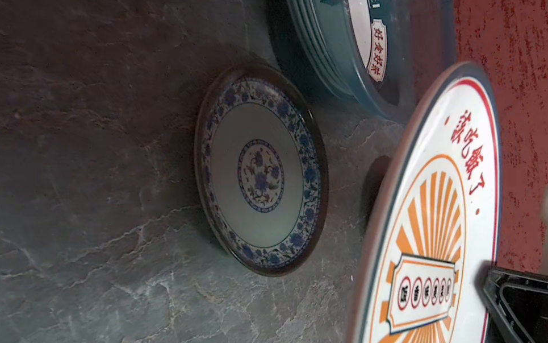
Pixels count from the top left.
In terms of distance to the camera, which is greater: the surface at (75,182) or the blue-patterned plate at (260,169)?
The blue-patterned plate at (260,169).
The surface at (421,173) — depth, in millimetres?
129 millimetres.
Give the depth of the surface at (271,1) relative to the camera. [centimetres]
35.3 centimetres.
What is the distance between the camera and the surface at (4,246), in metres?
0.184 metres.
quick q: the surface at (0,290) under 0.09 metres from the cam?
Nope.
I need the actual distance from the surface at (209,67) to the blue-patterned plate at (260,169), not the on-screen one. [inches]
3.1 inches.
